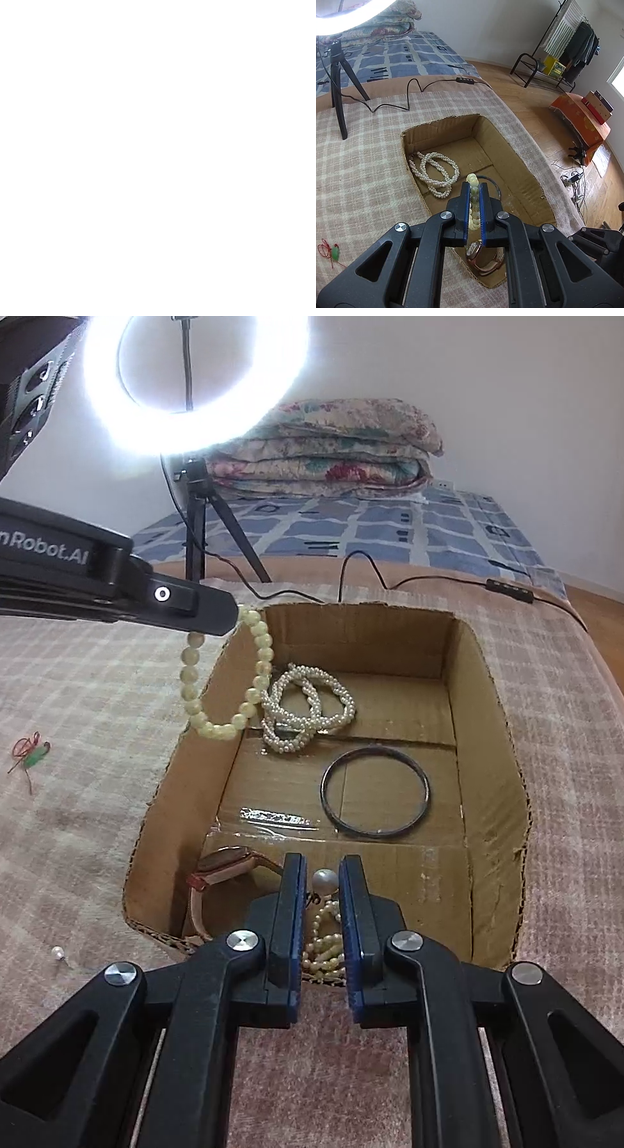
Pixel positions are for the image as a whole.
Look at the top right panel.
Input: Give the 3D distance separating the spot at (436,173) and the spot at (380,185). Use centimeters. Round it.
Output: Approximately 10 centimeters.
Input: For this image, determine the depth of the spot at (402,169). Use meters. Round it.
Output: That's 0.24 meters.
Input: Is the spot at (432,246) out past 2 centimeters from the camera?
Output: Yes.
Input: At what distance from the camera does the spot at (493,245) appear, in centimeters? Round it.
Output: Roughly 7 centimeters.
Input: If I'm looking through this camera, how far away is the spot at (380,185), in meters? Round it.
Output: Approximately 0.21 meters.
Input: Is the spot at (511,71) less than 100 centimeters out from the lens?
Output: No.
